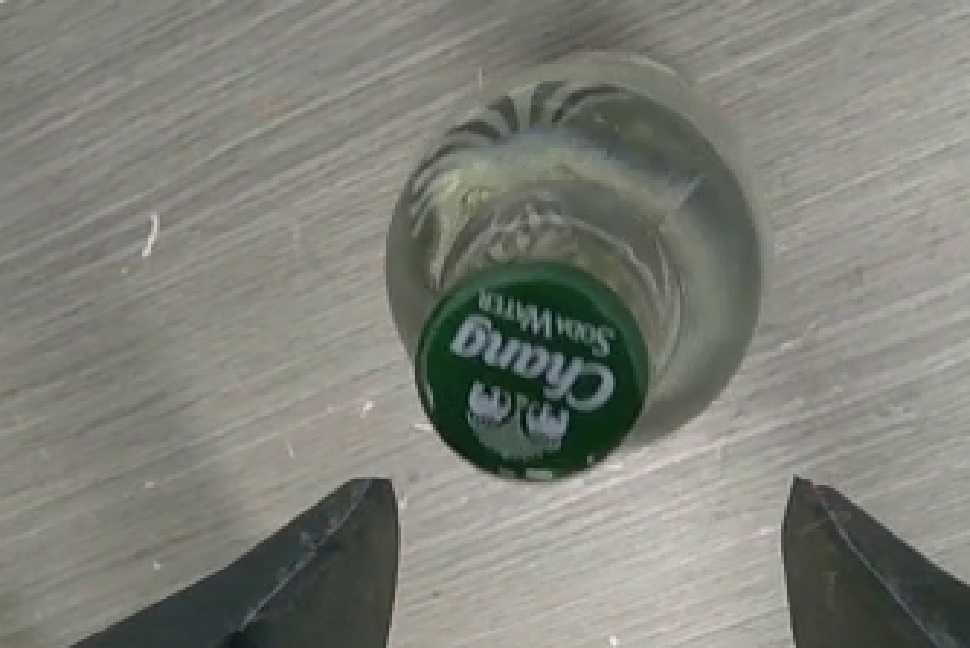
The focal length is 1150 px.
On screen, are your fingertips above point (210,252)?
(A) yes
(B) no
B
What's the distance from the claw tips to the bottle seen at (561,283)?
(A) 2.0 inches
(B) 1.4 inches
B
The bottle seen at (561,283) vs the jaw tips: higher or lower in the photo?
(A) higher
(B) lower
A
